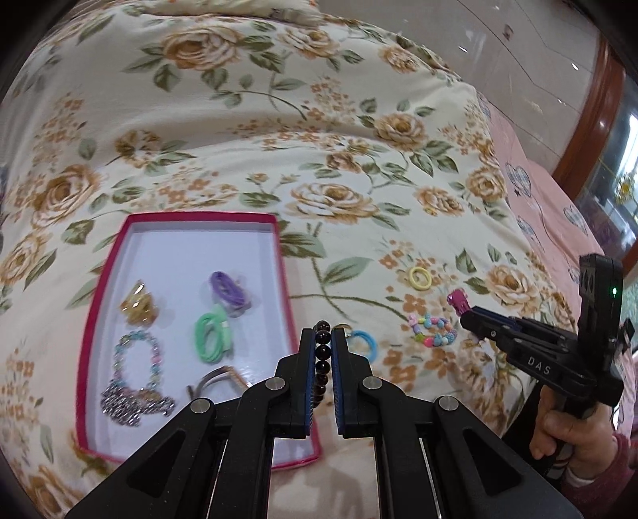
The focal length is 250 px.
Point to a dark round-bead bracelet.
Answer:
[322, 355]

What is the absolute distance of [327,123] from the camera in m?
0.528

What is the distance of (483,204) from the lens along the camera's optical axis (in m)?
0.606

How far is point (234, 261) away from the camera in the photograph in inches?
11.15

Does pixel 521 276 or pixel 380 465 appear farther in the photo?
pixel 521 276

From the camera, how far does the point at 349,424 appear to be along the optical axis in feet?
0.210

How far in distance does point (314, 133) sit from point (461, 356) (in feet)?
1.813

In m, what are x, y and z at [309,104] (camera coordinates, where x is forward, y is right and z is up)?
(0.483, -0.032, 0.400)

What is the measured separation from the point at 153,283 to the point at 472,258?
50.1 centimetres

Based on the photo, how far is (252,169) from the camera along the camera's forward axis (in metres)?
0.414

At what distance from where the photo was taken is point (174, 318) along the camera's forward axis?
0.711 ft

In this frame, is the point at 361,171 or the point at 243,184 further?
the point at 361,171

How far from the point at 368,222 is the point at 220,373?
310 mm

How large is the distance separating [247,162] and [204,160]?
0.287ft

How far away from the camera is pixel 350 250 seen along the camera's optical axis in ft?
1.122

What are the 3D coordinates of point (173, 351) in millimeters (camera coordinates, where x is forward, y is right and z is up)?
(196, -144, -75)

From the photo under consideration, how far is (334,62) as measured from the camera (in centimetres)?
44.4

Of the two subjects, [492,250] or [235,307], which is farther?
[492,250]
